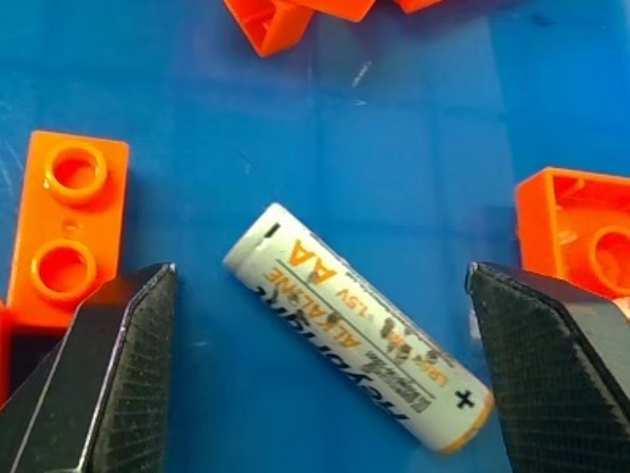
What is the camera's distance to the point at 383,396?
0.357 feet

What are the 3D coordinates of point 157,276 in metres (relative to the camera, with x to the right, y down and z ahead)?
(-0.024, 0.006, 0.093)

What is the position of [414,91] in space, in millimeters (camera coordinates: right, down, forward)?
(21, -31, 137)

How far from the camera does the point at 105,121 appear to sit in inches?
4.46

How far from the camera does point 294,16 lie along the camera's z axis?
0.12m

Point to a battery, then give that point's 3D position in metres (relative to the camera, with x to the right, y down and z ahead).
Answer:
[359,326], at (0.007, 0.015, 0.106)

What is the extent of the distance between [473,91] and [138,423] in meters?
0.10

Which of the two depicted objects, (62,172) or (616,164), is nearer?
(62,172)

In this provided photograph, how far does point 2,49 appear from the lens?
11.1cm

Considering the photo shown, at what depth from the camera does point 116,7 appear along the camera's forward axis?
12.0 cm

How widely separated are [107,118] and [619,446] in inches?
3.71

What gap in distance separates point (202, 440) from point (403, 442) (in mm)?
37

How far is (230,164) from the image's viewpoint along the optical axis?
11.9cm

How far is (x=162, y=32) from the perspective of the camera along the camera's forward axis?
122 millimetres

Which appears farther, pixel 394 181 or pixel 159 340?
pixel 394 181

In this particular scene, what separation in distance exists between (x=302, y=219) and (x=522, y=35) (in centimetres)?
7.3

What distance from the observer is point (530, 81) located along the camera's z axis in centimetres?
14.9
